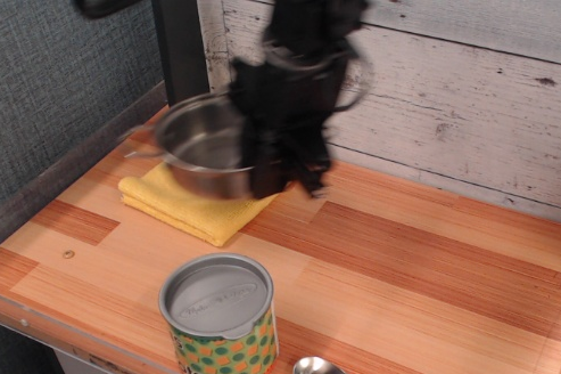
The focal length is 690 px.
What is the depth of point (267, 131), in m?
0.429
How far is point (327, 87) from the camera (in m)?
0.407
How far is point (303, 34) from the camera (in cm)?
36.3
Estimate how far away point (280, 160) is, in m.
0.422
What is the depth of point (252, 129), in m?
0.427
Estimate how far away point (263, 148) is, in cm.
42.3
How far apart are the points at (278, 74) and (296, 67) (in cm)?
1.9
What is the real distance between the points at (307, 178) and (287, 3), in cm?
10.0
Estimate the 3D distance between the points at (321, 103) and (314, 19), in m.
0.067
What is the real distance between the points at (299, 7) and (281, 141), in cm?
8.8
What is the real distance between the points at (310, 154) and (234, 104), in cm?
8.0
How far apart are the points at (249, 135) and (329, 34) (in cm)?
9.2
